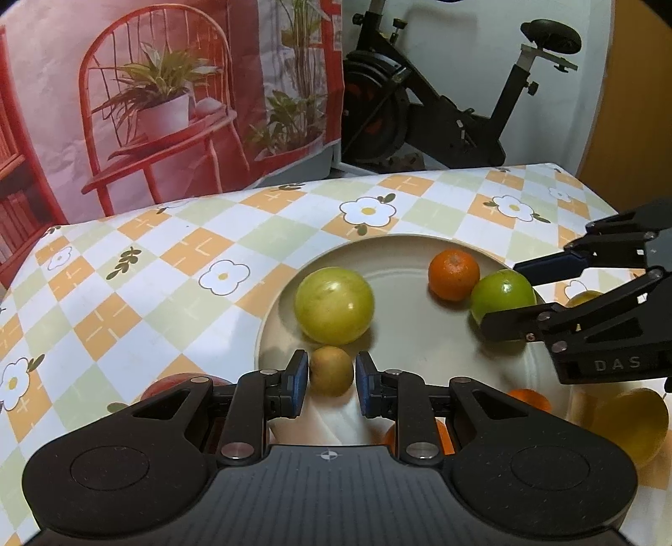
Depth comparison of the spot at [522, 241] and the spot at [425, 59]: the farther is the spot at [425, 59].
Of the spot at [111, 279] and the spot at [284, 207], the one sitting further away is the spot at [284, 207].
The spot at [455, 245] has a depth from the camera of 23 centimeters.
Along the camera's viewing axis, the spot at [245, 435] is 7 centimeters out.
The vector from the spot at [455, 245] to the spot at [425, 59] has a length of 133 centimeters.
Looking through the camera, the spot at [453, 266] is about 21 centimeters away.
